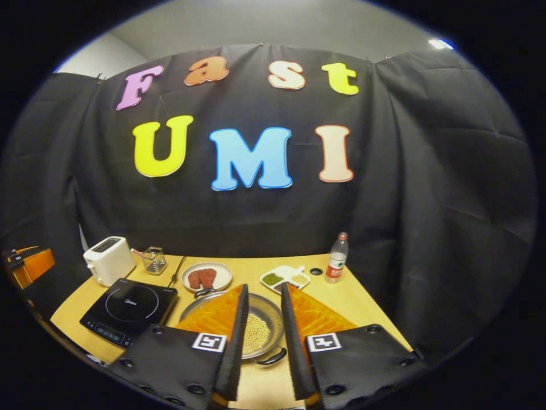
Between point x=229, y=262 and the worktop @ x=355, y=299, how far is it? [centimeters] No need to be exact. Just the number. 56
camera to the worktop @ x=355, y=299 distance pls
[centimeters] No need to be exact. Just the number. 49
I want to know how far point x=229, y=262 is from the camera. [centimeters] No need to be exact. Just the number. 77
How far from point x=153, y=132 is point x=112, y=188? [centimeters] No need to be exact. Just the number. 42
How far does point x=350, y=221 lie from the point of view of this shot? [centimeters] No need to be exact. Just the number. 86
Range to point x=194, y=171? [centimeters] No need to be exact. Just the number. 75
